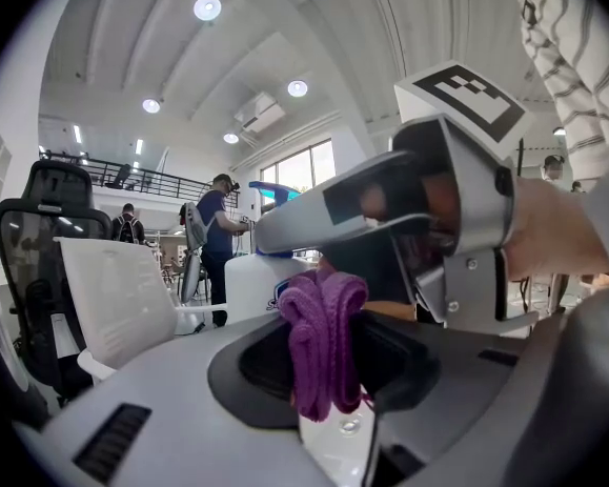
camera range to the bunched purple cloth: 62 mm
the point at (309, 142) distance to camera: 4813 mm
